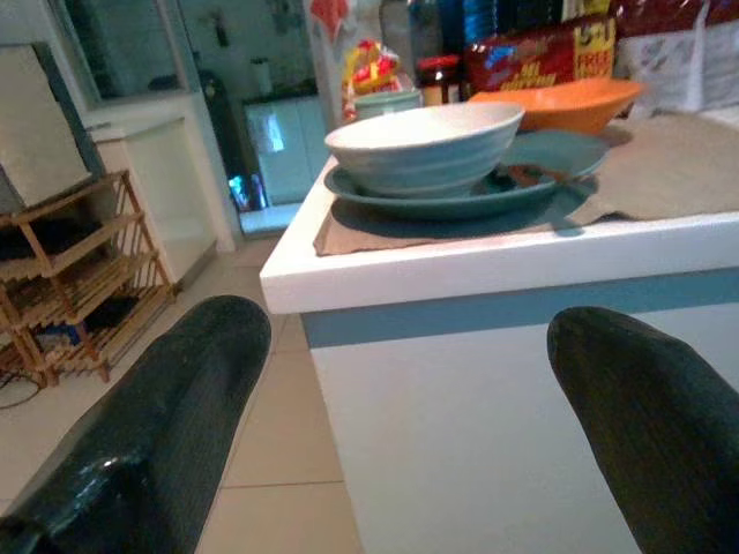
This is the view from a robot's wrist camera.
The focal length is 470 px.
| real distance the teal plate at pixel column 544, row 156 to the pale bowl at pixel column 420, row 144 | 6.6 inches |
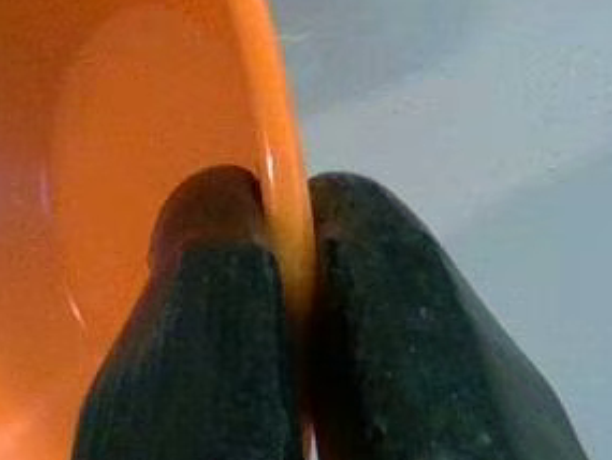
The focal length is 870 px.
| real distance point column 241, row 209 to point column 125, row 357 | 0.8 inches |
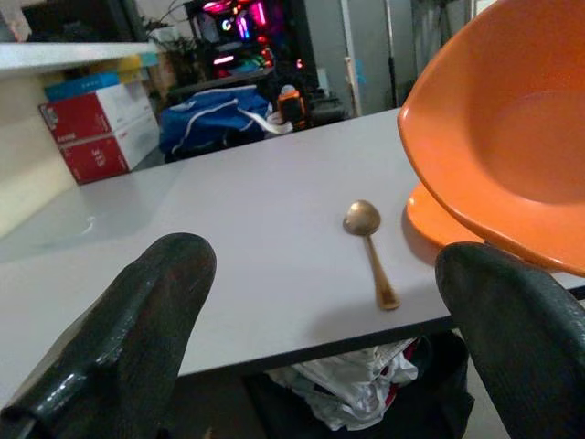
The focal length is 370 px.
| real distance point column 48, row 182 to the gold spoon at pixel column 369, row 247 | 32.1 inches |
